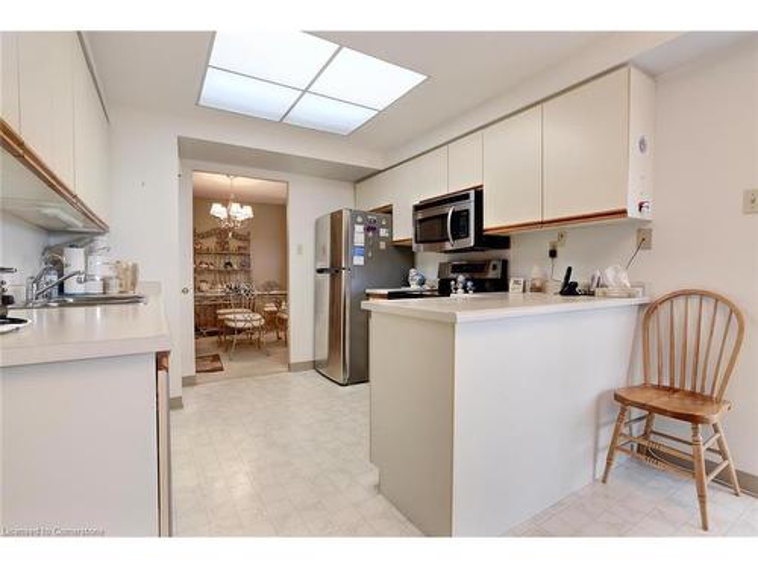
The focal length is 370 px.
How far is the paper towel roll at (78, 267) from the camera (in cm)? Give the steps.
Edge pixels: (73, 247), (73, 294)
Physical span ≈ 27.0 cm
Apparent span = 294 - 247 = 47 px
Depth = focal length * physical span / apparent span = 370 * 27.0 / 47 = 212.6 cm
